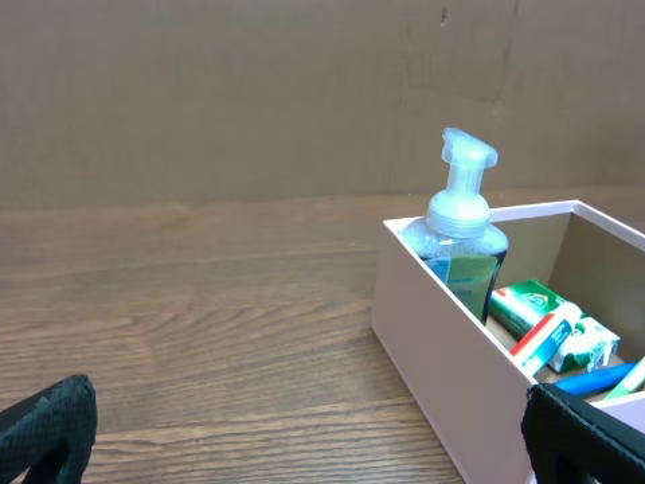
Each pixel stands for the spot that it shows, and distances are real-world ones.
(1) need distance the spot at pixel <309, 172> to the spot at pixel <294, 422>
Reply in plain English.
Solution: Around 0.388m, point to point.
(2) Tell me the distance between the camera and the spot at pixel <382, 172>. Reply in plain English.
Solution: Approximately 0.634m.
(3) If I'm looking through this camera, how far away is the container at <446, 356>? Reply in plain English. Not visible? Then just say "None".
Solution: Approximately 0.260m.
